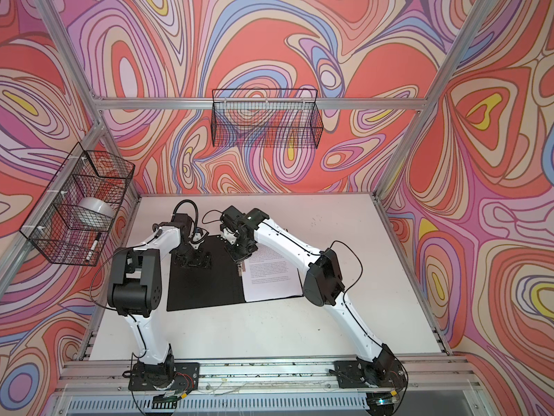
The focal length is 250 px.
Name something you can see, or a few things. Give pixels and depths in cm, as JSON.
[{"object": "white bowl in basket", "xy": [105, 214], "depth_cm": 72.1}]
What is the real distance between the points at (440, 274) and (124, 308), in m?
0.986
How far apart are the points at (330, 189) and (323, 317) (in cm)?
65.1
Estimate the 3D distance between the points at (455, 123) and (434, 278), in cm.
53.1
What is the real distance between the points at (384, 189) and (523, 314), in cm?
72.8
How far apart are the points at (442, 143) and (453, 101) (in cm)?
13.2
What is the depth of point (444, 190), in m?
0.859
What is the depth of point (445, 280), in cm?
85.9
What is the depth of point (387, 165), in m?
1.163
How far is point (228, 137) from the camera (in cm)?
105.9
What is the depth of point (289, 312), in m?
0.877
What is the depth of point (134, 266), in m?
0.556
